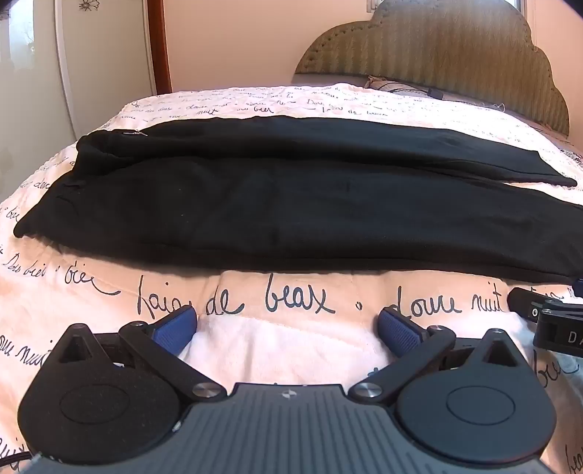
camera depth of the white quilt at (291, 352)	13 centimetres.
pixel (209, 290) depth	15 centimetres.
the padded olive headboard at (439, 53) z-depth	109 centimetres.
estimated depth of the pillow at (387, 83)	112 centimetres.
